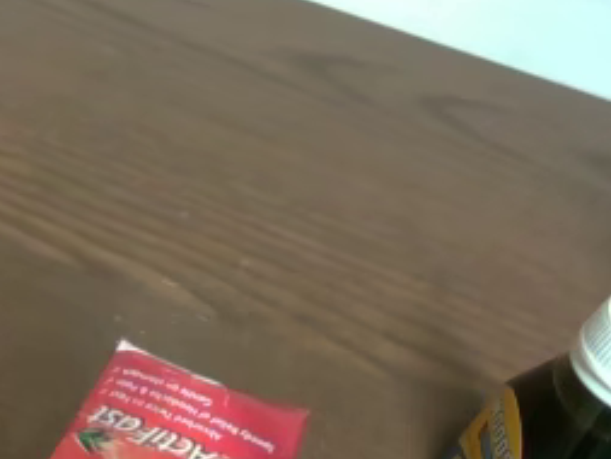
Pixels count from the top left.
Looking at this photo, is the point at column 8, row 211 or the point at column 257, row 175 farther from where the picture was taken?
The point at column 257, row 175 is the farther one.
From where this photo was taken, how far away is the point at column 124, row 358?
Around 10.0 in.
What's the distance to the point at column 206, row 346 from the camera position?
Depth: 12.4 in.
